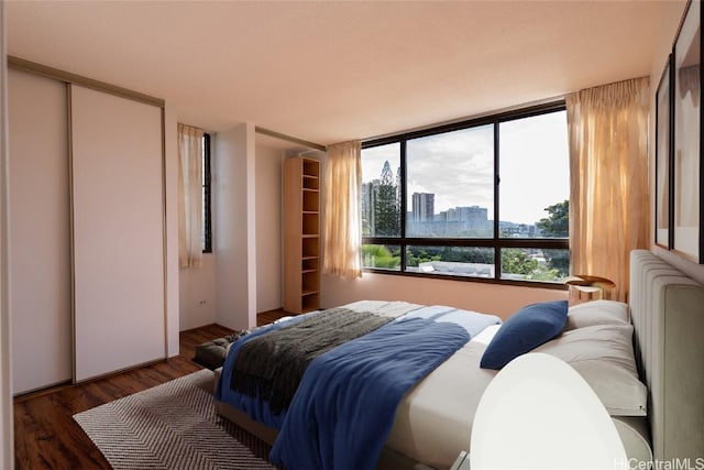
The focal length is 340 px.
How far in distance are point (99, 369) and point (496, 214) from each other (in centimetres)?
395

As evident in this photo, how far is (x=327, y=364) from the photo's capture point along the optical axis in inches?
68.4

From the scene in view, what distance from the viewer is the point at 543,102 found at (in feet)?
10.7

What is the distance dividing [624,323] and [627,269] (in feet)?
4.88

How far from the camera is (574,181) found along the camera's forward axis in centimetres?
305

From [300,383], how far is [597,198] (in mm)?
2819

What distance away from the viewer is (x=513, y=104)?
3314 mm

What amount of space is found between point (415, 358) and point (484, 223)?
2.39 metres

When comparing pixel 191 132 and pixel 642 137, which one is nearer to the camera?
pixel 642 137

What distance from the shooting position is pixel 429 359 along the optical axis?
5.84ft

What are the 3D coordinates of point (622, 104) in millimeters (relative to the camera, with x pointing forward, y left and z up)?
(2793, -2204, 1068)

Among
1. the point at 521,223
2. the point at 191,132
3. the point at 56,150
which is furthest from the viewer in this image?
the point at 191,132

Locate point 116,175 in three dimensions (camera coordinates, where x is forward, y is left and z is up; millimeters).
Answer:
(2918, 2011, 506)

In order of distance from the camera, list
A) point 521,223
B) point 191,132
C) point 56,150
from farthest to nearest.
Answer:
1. point 191,132
2. point 521,223
3. point 56,150

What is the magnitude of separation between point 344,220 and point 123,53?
118 inches

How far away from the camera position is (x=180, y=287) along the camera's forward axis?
13.4 ft

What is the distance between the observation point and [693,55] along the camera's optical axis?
1098mm

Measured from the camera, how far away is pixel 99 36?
216cm

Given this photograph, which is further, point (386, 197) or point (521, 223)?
point (386, 197)

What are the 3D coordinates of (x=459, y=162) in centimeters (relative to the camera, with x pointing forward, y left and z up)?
(394, -124, 84)

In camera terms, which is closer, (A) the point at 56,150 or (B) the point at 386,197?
(A) the point at 56,150

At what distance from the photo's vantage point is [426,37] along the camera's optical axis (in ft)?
7.16

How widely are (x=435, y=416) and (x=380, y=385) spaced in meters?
0.26
